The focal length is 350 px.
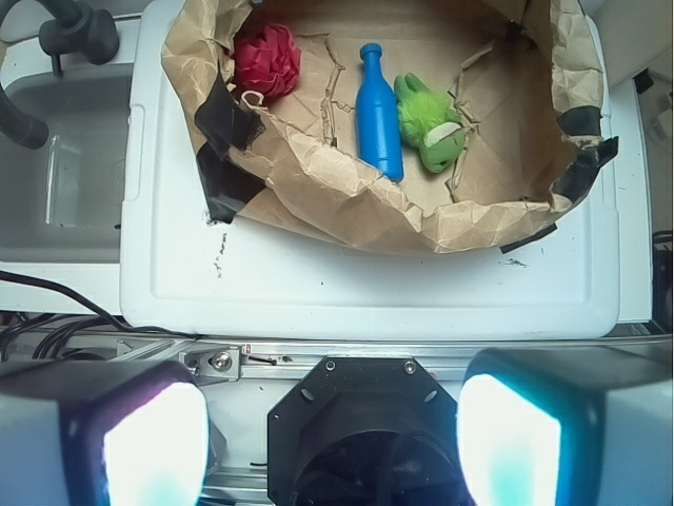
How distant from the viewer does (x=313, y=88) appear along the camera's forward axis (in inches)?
11.65

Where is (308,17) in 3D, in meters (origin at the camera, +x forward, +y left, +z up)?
(0.294, 0.011, 0.211)

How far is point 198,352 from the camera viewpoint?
0.941ft

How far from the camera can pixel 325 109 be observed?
11.61 inches

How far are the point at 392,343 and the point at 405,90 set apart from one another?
0.21 m

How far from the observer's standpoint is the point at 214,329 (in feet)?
0.94

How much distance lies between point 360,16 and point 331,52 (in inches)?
1.68

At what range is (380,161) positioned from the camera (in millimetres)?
266

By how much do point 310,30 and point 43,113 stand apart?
0.895 feet

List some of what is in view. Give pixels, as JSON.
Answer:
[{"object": "red paper", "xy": [269, 59]}]

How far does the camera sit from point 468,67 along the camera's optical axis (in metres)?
0.29

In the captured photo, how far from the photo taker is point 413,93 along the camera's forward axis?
0.28 metres

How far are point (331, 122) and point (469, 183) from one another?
126 mm

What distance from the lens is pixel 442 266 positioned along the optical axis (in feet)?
0.95

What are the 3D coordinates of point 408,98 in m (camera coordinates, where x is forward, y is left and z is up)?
(0.279, -0.072, 0.130)
